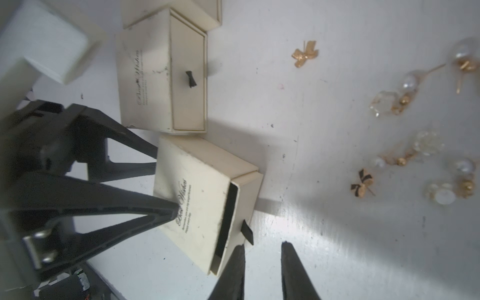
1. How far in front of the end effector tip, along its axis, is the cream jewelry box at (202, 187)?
About 3.3 cm along the axis.
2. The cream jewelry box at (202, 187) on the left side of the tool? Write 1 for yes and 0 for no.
1
